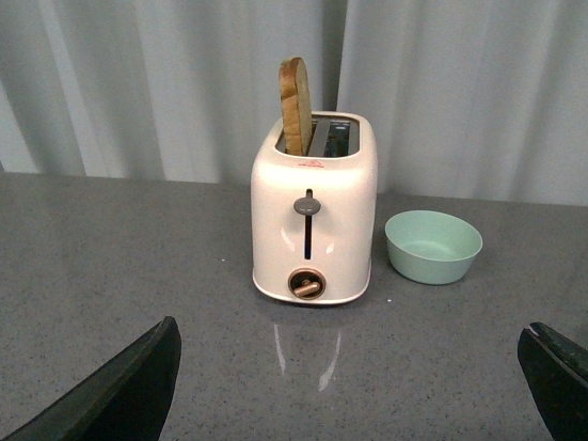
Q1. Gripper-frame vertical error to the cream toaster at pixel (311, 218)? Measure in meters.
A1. down 0.109m

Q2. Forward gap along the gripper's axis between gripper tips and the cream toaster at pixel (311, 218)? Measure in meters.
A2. 0.281m

